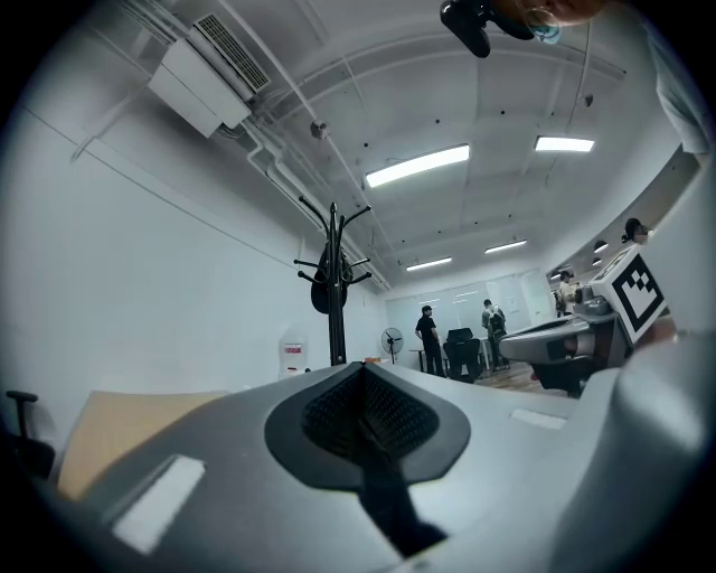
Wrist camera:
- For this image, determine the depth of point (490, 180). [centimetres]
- I'd say 254.6 cm.
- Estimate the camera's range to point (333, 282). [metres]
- The depth is 0.569 m.
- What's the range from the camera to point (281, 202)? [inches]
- Roughly 81.0 in from the viewpoint.
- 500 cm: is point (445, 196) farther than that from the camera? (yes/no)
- No.
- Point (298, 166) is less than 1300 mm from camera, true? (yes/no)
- No.
